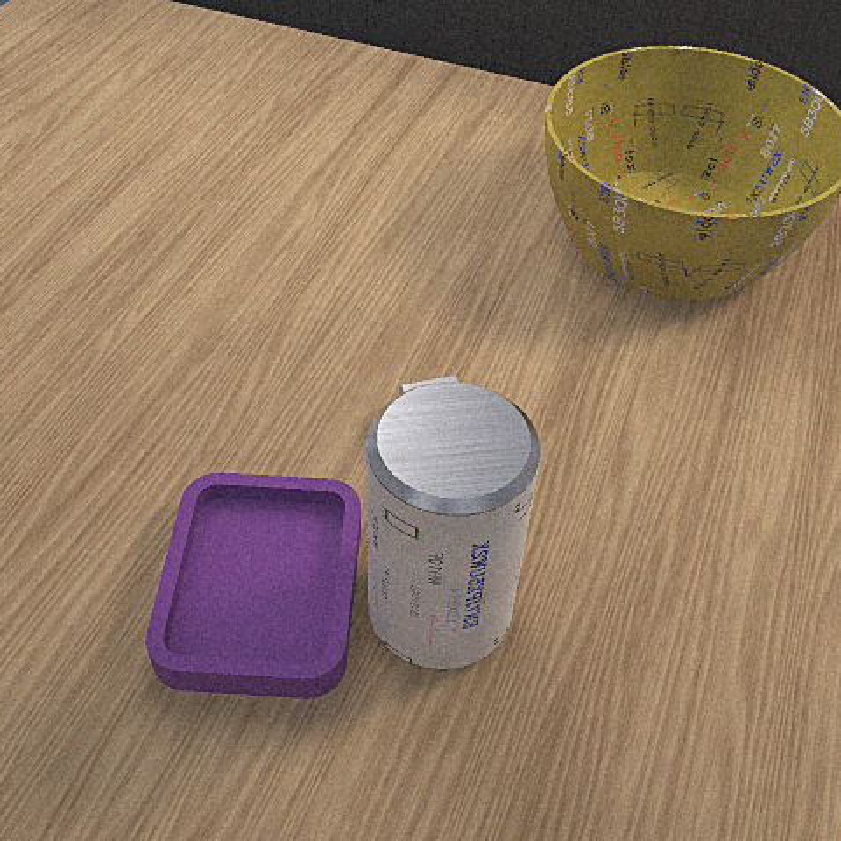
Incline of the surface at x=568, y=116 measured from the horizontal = 78°
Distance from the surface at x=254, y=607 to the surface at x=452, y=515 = 0.141 meters
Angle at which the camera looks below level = 48°
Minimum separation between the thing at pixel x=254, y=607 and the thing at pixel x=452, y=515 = 0.007 meters
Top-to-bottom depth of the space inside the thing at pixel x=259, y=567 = 0.011 meters
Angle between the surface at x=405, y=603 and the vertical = 0°
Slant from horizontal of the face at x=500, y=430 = 0°
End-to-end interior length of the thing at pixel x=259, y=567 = 0.093 meters
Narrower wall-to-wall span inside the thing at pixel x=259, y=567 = 0.072 meters
